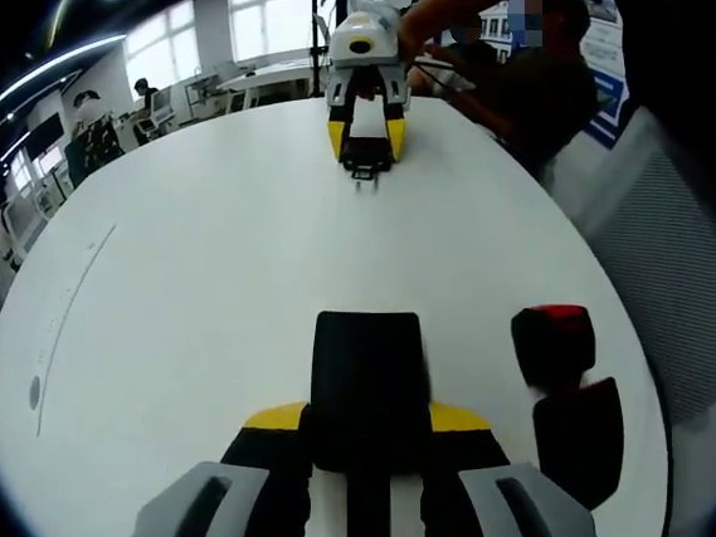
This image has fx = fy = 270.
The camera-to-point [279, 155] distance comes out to 32.1 centimeters.
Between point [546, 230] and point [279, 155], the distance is 32.8 centimeters.
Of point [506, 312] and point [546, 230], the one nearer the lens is point [506, 312].
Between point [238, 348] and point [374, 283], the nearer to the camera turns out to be point [238, 348].
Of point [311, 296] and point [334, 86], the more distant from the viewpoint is point [334, 86].
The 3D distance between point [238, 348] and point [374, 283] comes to 9.8 centimeters.
